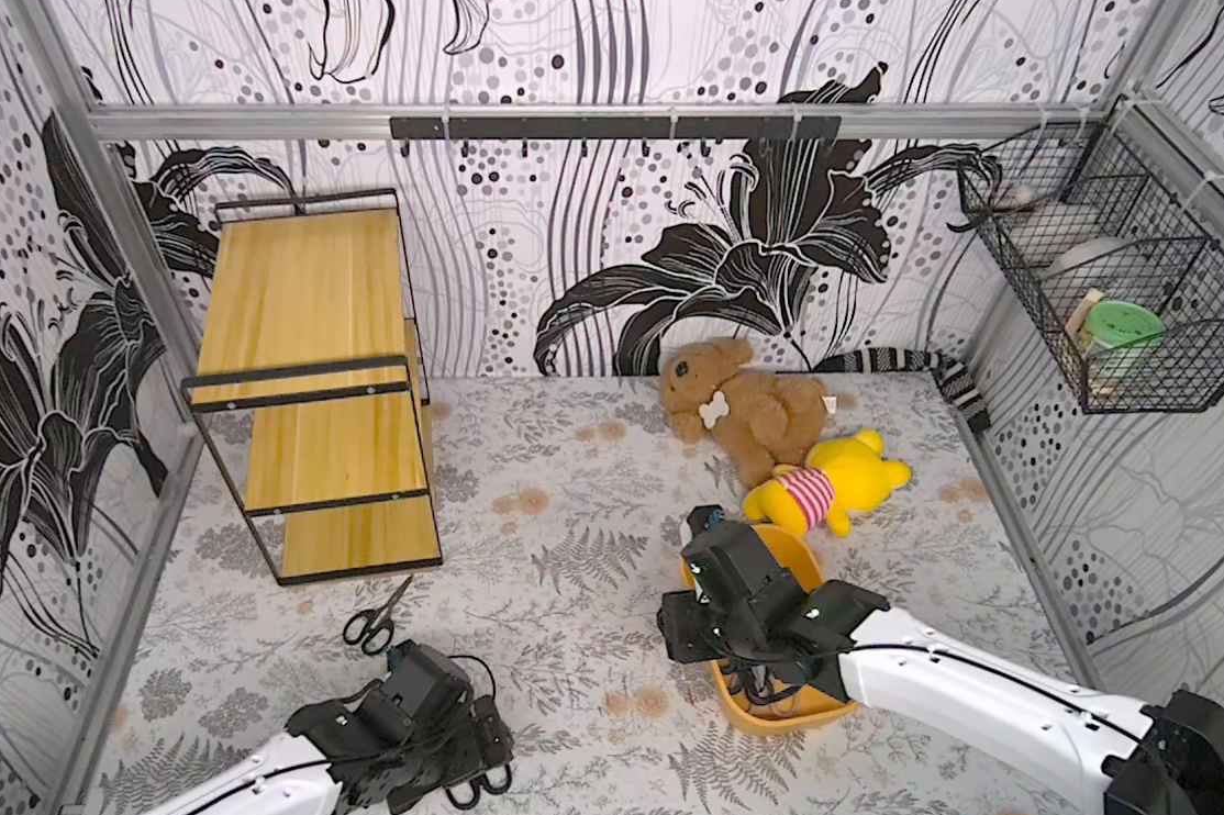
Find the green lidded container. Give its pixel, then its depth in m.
(1115, 323), 0.809 m
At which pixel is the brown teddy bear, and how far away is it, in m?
(764, 424), 1.034 m
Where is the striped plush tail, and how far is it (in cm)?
(958, 386), 123.3 cm
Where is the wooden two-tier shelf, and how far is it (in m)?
(319, 426), 0.949 m
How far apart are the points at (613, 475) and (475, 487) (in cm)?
19.4
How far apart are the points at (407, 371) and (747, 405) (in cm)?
50.8
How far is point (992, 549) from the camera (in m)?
1.042
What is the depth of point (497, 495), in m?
1.106
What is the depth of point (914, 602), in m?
0.994
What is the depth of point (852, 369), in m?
1.246
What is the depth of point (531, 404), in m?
1.212
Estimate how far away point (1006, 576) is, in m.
1.015
